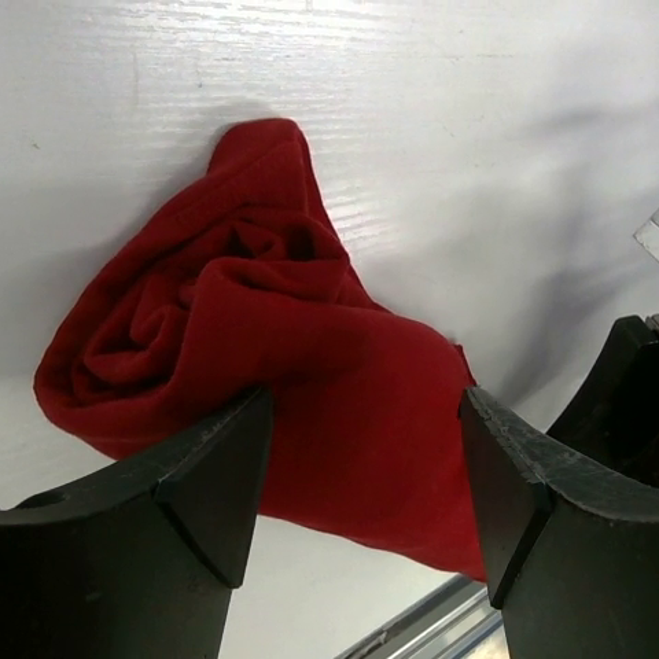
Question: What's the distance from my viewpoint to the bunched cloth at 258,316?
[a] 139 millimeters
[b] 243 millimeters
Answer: [a]

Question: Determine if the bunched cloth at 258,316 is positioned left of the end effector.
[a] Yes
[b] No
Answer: [a]

